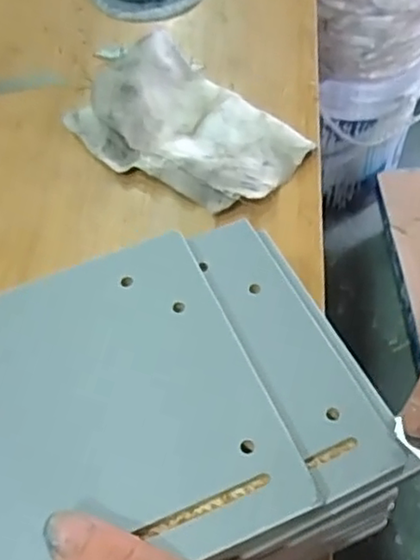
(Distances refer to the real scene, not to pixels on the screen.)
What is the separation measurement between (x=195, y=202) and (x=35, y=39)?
0.260 meters

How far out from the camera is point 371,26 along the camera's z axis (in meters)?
1.080

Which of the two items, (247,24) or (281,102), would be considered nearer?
(281,102)

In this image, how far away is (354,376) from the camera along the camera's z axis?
256 millimetres

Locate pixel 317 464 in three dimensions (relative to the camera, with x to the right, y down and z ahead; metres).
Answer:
(0.040, 0.068, 0.239)

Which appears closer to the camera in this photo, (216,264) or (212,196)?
(216,264)

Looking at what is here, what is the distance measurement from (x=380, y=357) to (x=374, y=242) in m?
0.291

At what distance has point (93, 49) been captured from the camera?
0.603 metres

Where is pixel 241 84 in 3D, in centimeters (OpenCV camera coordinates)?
(2.7, -16.9, 56.5)

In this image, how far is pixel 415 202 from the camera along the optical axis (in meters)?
1.264

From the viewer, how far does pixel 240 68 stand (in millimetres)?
574

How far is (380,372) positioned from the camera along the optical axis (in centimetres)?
124.1

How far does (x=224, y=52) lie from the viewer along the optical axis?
58.8 cm

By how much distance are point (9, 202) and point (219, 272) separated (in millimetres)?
264

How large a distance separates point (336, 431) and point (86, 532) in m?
0.098

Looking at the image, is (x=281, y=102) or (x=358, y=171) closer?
(x=281, y=102)

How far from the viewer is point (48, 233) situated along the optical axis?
1.537 feet

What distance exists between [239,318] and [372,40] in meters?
0.968

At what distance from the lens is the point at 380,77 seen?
1.172 metres

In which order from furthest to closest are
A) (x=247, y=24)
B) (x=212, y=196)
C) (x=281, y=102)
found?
1. (x=247, y=24)
2. (x=281, y=102)
3. (x=212, y=196)

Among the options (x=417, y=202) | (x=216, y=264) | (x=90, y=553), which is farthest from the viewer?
(x=417, y=202)

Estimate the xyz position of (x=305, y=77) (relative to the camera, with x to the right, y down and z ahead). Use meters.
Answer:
(0.082, -0.174, 0.562)

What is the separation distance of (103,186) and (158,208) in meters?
0.048
